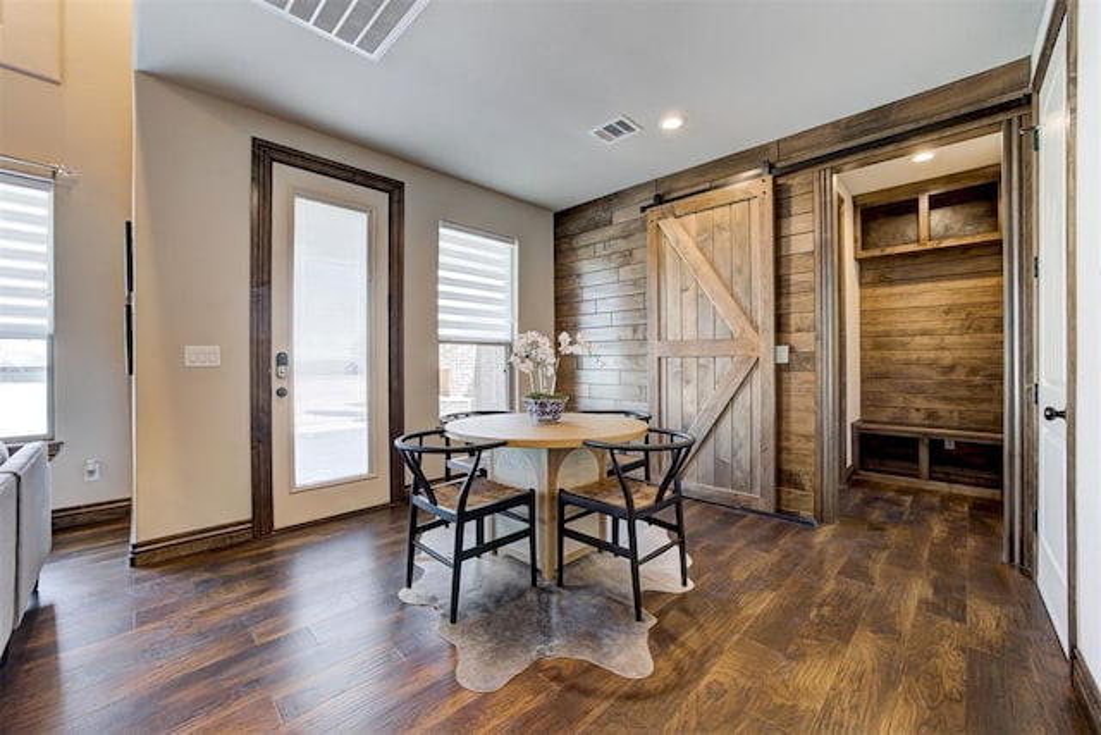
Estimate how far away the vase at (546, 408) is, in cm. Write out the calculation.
Edge pixels: (524, 404), (566, 404)
Real span ≈ 23.7 cm
Span in pixels = 566 - 524 = 42 px
Focal length ≈ 480 px
Depth = focal length × real span / span in pixels = 480 × 23.7 / 42 = 270.9 cm
